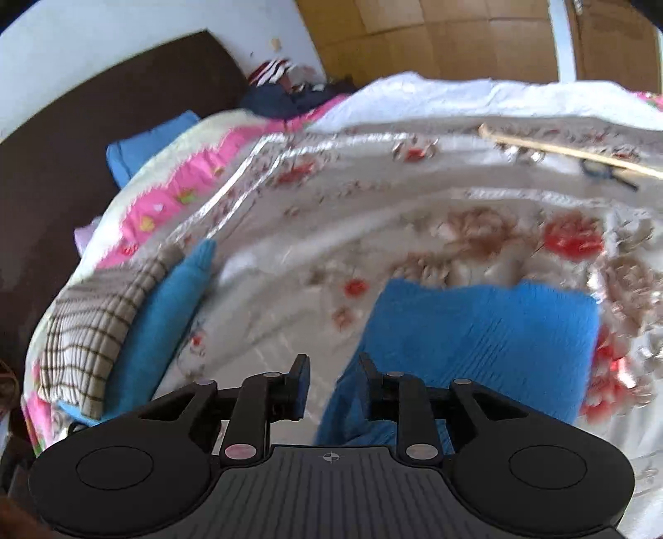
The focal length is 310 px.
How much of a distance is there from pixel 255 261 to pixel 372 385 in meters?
0.37

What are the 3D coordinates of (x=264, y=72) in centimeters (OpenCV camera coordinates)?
(-35.3, -110.5, 130.0)

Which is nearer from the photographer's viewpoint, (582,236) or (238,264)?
(582,236)

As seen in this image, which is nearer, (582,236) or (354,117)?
(582,236)

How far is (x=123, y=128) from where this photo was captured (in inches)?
30.62

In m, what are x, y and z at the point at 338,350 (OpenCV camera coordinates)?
(0.006, 0.064, 0.299)

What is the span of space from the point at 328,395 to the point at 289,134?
0.77m

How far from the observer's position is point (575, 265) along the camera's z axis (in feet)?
0.85

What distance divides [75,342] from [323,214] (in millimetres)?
408

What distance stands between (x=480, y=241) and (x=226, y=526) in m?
0.36

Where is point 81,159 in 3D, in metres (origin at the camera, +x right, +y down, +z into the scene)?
(-0.807, -0.404, 0.681)

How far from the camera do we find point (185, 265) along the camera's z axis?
401 mm

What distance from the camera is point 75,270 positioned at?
62.9cm

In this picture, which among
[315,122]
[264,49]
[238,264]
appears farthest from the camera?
[264,49]

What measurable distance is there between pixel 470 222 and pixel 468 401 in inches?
13.14

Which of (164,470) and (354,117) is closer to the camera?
(164,470)

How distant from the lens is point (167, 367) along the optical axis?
1.170 ft

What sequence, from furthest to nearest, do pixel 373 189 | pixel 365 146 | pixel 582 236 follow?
pixel 365 146 → pixel 373 189 → pixel 582 236

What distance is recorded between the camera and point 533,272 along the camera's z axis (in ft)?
0.90

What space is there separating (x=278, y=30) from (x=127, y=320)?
2.04 metres

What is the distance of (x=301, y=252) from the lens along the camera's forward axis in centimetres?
42.2

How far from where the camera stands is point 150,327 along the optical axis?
1.147 feet

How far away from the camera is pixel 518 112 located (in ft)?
1.86
